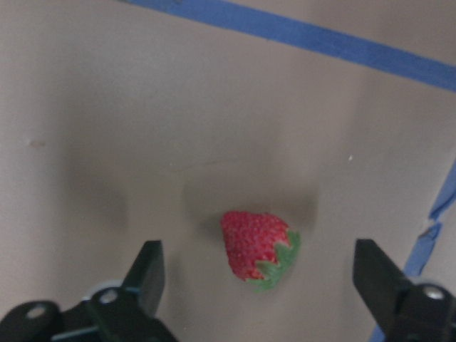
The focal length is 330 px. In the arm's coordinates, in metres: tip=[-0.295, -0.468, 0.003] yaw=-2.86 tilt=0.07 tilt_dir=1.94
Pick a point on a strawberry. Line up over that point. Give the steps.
Strawberry: pixel (261, 247)
Where the gripper would land: (257, 250)
Error right in the picture: about 0.001 m
Error up in the picture: about 0.010 m
Picture right, in the arm's axes = (cos(yaw), sin(yaw)) = (cos(-2.86), sin(-2.86)) = (-0.961, -0.278)
Picture up, in the arm's axes = (-sin(yaw), cos(yaw)) = (0.278, -0.961)
Move = error right * picture right + error up * picture up = 0.001 * (-0.961, -0.278) + 0.010 * (0.278, -0.961) = (0.002, -0.010) m
Goal = tip + move = (-0.295, -0.468) + (0.002, -0.010) = (-0.293, -0.478) m
Length of the move = sqrt(0.002^2 + (-0.010)^2) = 0.010 m
Lined up to begin with (within 0.02 m)? 0.010 < 0.02, so yes
